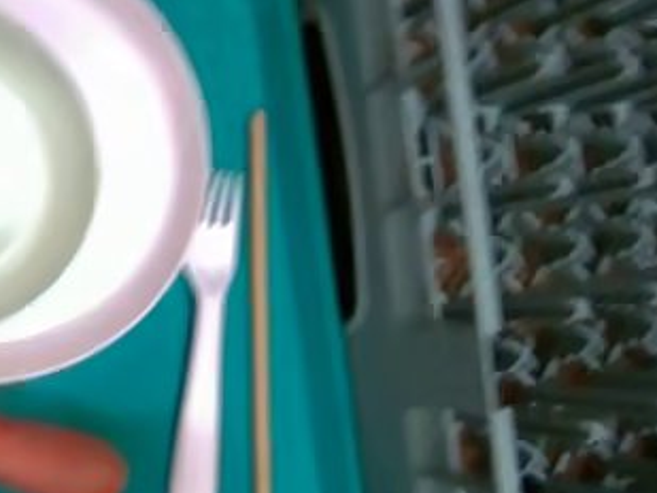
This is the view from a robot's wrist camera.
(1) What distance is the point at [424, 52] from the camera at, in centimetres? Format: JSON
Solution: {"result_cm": 28.7}
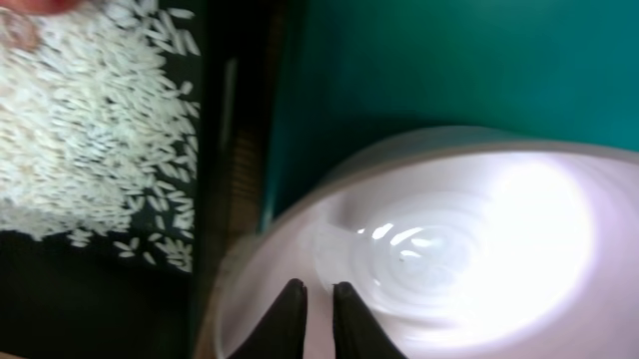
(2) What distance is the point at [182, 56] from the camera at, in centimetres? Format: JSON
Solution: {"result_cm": 9.8}
